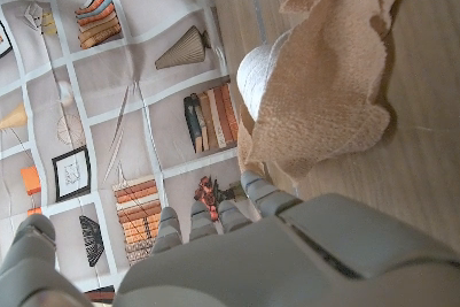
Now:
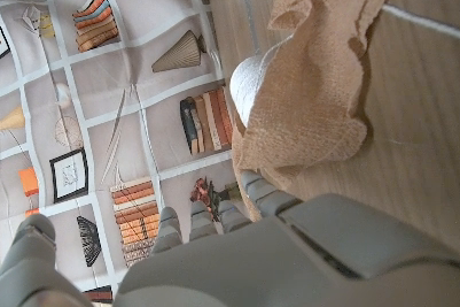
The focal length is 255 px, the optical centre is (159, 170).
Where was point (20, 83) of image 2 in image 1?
[22, 81]
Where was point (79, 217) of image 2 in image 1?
[81, 216]
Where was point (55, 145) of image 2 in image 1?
[57, 143]
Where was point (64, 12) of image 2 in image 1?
[66, 9]
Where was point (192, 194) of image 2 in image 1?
[196, 193]
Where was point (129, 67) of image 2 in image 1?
[131, 64]
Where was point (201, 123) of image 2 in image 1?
[205, 120]
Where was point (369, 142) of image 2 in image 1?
[392, 130]
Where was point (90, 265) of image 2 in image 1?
[92, 264]
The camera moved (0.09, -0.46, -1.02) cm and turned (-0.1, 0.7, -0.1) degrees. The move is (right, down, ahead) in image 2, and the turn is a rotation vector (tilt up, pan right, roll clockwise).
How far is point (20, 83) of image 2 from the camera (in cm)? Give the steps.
Match in image 1: (22, 81)
Lens distortion: small, but non-square pixels can throw off triangulation
Depth ≈ 66.5 cm
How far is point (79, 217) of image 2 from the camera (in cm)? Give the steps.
Match in image 1: (81, 216)
Lens distortion: small
Corrected for the turn = (81, 216) rotated by (0.1, -0.7, 0.1) degrees = (78, 216)
Parallax in x = 78 - 79 = -1 px, too small to triangulate
Depth ≈ 62.3 cm
